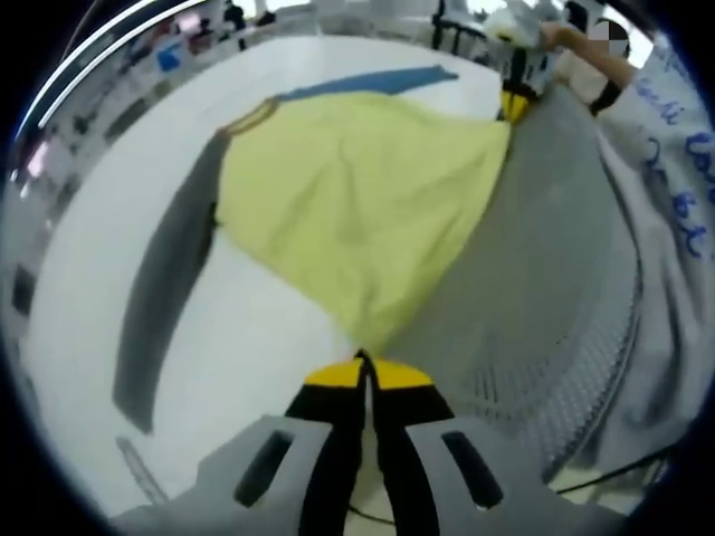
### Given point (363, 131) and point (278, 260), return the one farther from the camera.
point (363, 131)

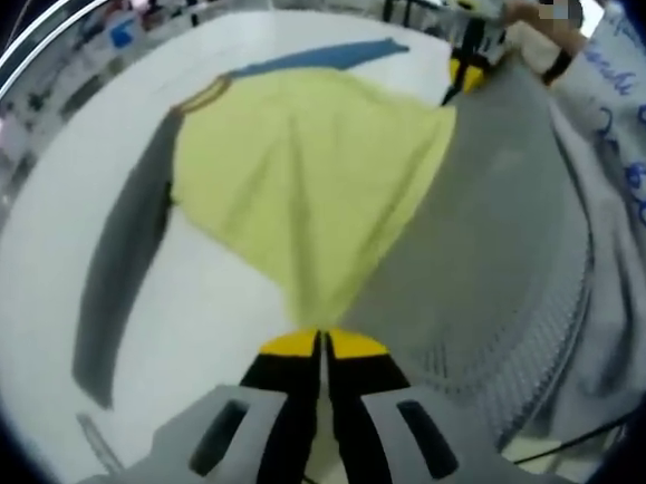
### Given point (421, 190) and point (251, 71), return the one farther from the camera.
point (251, 71)

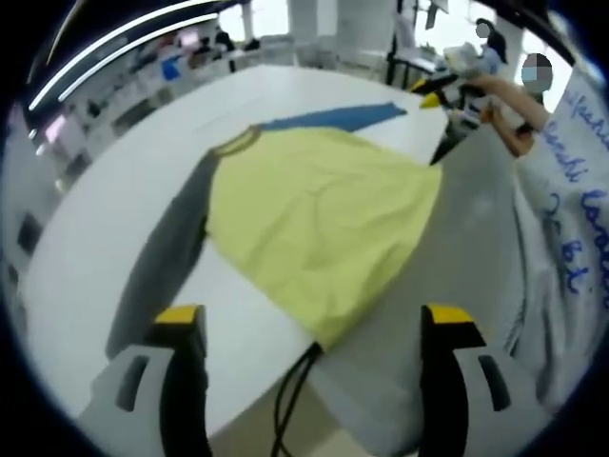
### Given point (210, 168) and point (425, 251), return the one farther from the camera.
point (210, 168)

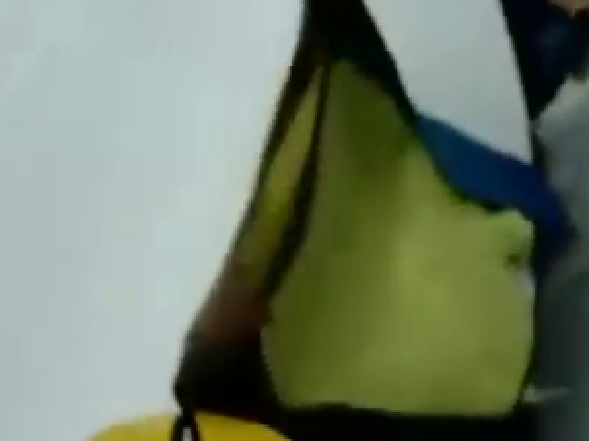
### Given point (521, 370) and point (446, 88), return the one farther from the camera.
point (446, 88)

